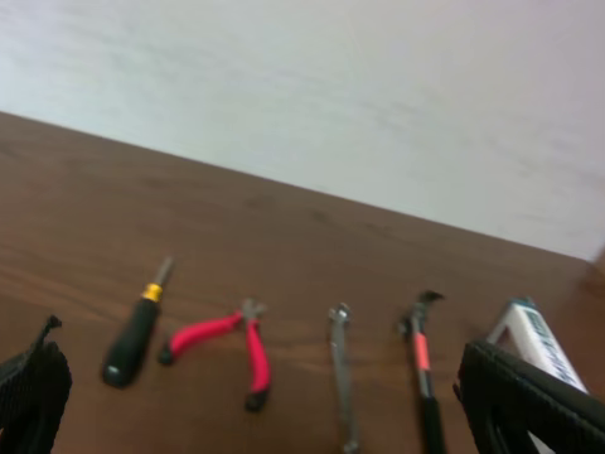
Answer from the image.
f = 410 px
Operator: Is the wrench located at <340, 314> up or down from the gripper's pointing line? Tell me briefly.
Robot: Move the gripper down.
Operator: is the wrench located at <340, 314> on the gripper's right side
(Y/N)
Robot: Y.
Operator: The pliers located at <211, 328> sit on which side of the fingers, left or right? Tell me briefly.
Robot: From what I can see, left.
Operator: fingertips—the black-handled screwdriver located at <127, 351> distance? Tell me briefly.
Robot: It measures 0.208 m.
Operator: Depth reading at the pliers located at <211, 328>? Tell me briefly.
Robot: 0.323 m or so.
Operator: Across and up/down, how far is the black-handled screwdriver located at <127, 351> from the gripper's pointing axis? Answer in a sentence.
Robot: It's 0.090 m left and 0.121 m down in the gripper's frame.
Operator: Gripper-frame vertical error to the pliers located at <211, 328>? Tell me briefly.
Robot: Go 0.137 m down.
